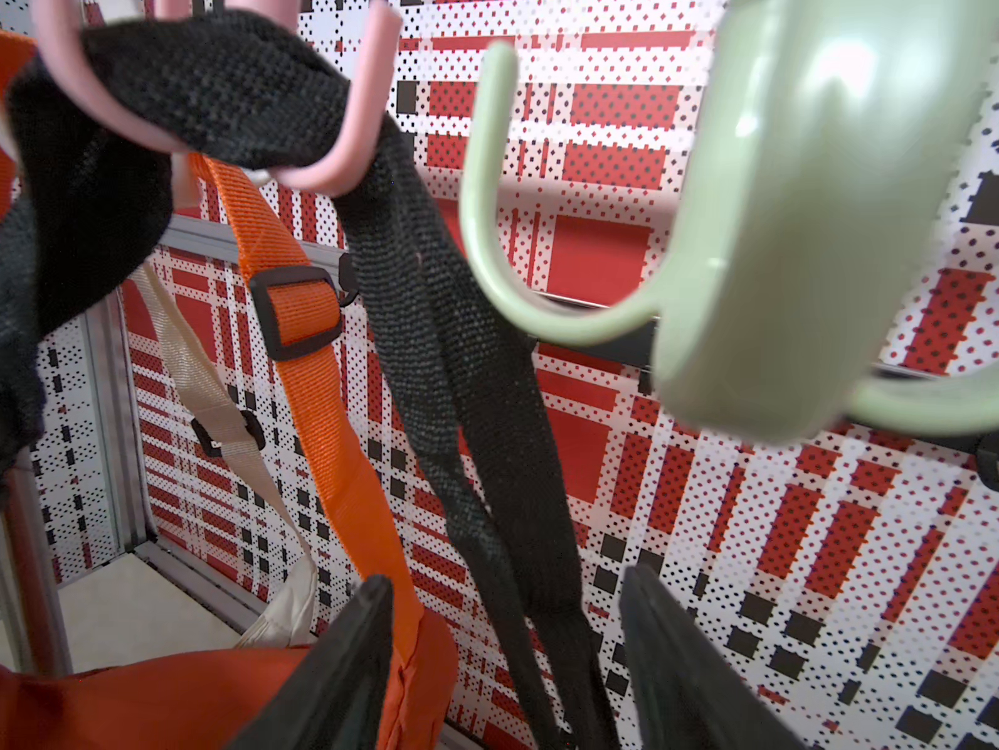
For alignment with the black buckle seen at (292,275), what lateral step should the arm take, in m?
left 0.075
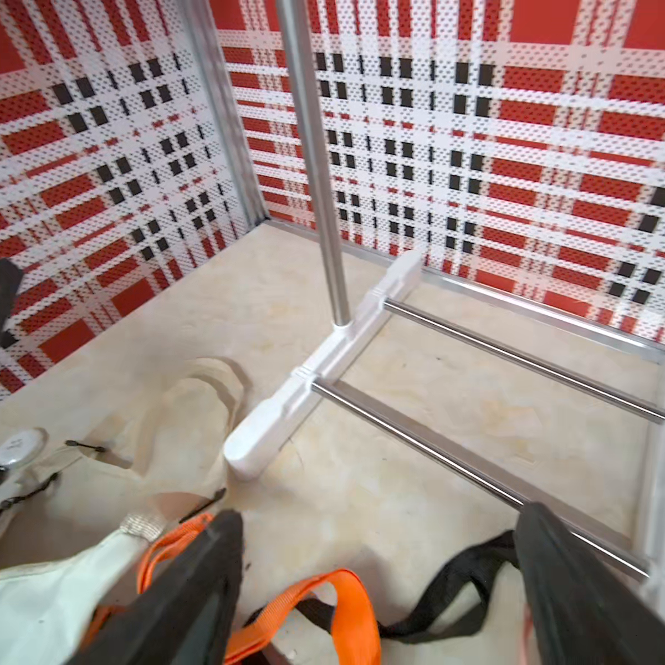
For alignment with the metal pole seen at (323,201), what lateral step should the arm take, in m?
left 0.056
